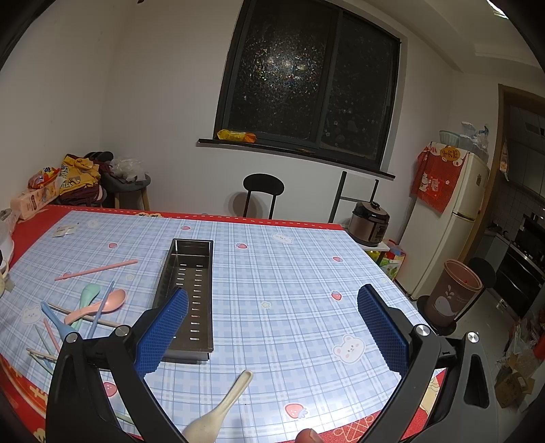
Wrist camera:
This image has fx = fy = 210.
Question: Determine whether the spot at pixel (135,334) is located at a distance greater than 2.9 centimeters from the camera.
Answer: yes

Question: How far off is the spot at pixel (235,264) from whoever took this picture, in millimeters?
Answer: about 475 millimeters

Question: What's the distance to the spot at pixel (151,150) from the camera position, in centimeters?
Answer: about 114.7 centimeters

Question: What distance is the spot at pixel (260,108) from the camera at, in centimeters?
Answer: about 128.0 centimeters

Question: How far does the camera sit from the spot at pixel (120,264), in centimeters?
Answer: about 37.3 centimeters

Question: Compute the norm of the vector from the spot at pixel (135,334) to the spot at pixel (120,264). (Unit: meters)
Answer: about 0.421 meters

